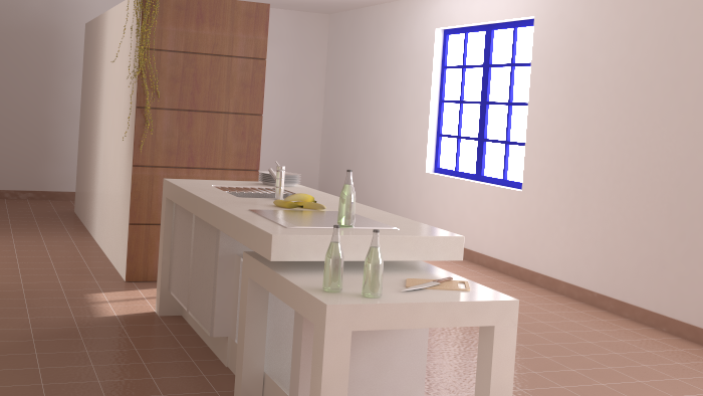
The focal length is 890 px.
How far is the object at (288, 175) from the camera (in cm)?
538.5
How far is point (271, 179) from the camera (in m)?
5.376
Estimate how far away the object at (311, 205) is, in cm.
423.0
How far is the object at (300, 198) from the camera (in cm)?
424.3
